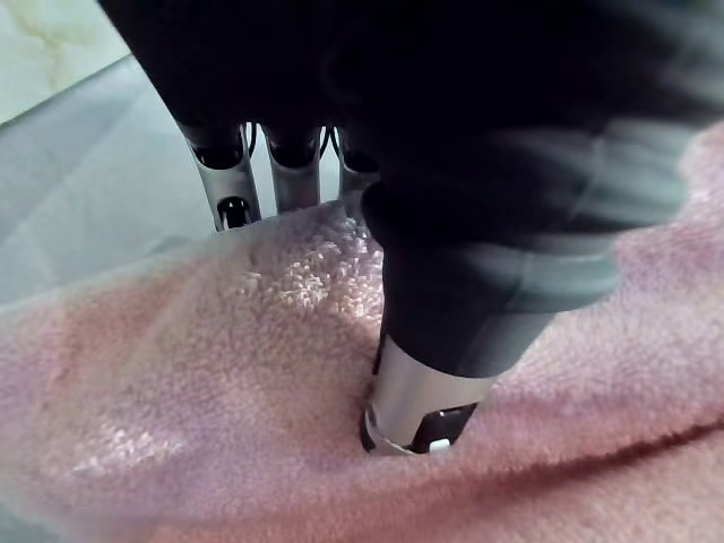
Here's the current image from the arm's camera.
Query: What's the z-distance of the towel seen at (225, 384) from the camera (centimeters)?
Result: ~11.2 cm
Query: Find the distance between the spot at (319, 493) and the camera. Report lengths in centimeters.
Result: ~10.6 cm
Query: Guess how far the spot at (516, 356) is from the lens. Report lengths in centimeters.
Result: ~7.6 cm
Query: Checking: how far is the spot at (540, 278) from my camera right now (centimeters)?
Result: ~6.0 cm
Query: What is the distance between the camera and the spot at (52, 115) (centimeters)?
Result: ~15.2 cm
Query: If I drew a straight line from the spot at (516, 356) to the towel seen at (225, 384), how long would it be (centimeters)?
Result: ~8.9 cm
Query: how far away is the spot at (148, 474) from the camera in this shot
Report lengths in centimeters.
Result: ~11.1 cm
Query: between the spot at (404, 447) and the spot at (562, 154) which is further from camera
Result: the spot at (404, 447)
